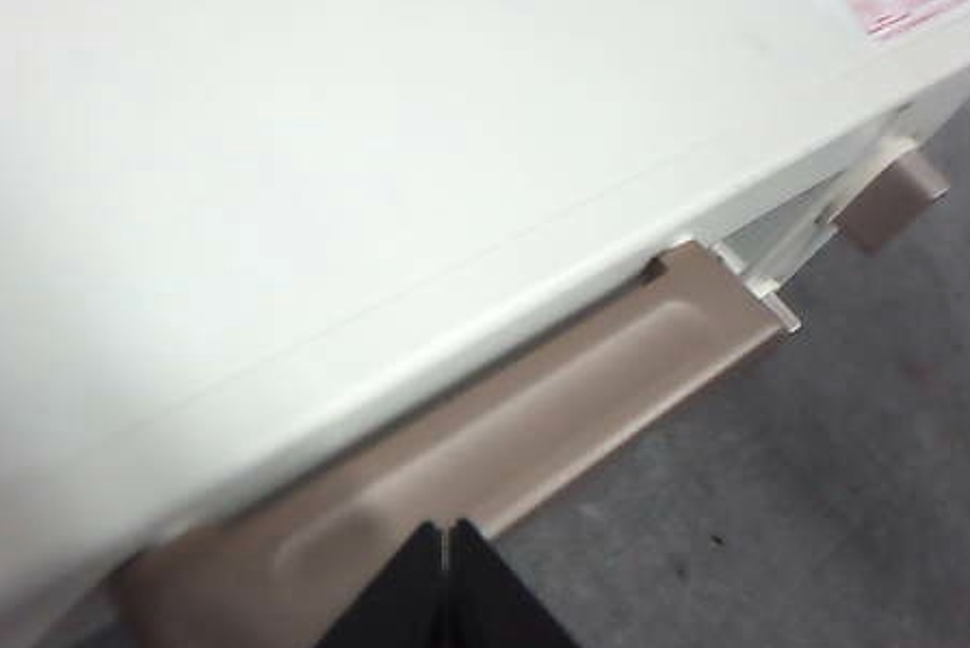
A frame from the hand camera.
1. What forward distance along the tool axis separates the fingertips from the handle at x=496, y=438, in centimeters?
4.5 cm
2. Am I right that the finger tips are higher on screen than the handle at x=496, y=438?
no
